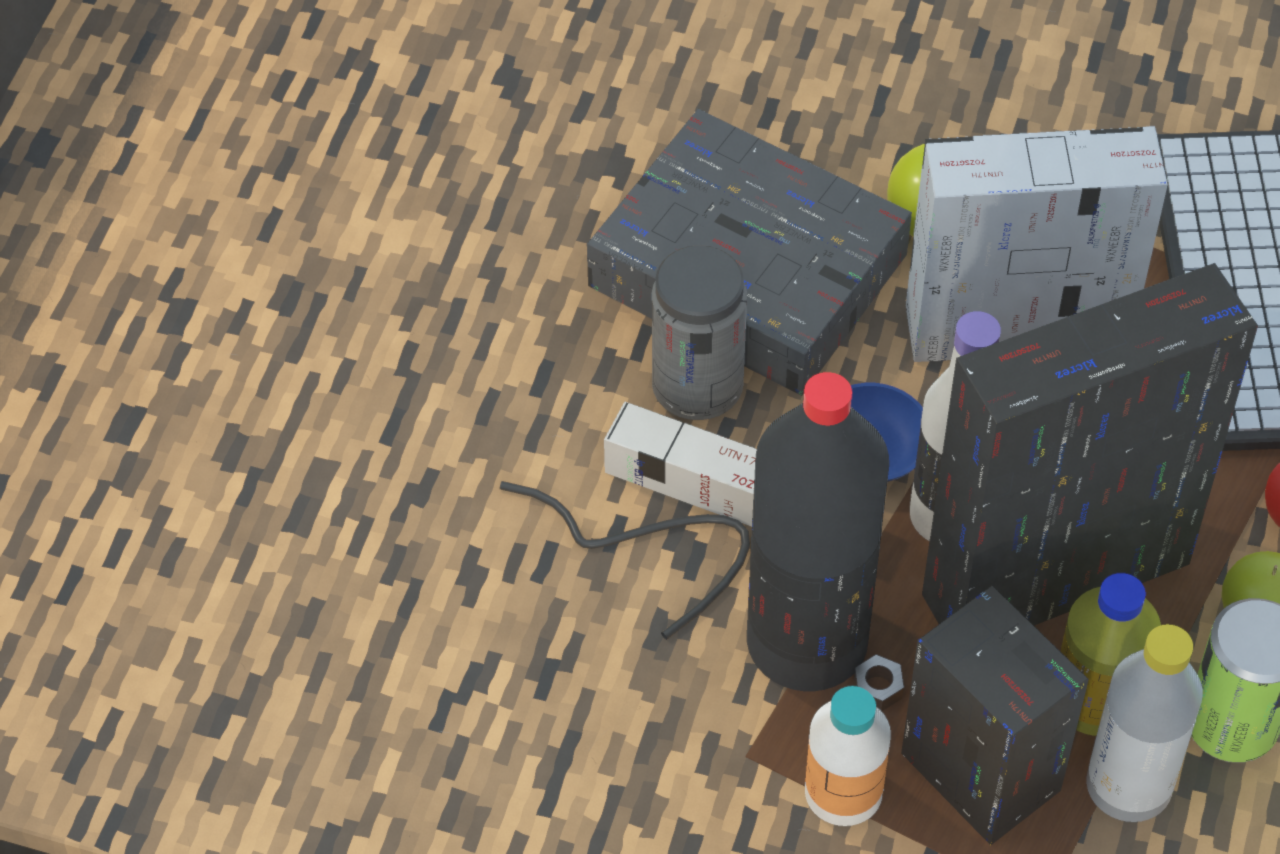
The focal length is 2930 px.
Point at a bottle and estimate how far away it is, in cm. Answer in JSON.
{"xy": [815, 539], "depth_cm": 191.9}
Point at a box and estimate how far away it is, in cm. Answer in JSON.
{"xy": [992, 714], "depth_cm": 189.6}
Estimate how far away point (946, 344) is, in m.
2.232
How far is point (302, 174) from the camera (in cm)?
235.9
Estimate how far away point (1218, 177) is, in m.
2.328
